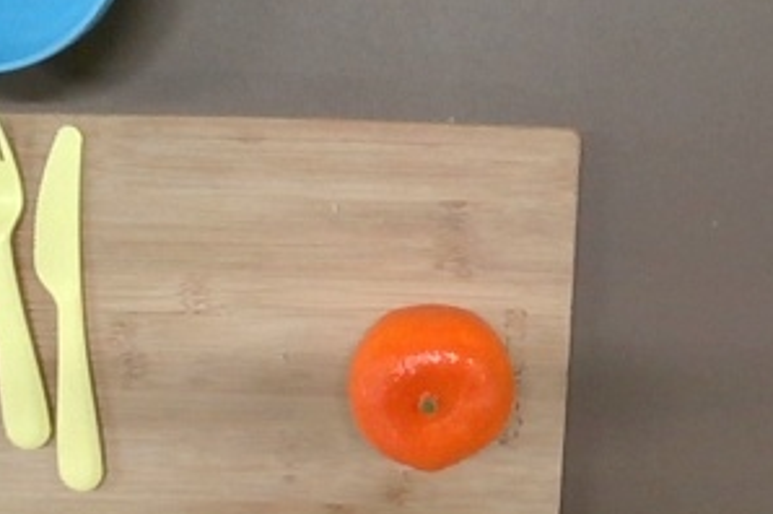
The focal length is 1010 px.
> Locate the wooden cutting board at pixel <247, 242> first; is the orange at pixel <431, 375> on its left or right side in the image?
right
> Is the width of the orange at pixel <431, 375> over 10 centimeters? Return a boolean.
false
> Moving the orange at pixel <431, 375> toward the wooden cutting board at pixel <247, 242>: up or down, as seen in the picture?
up
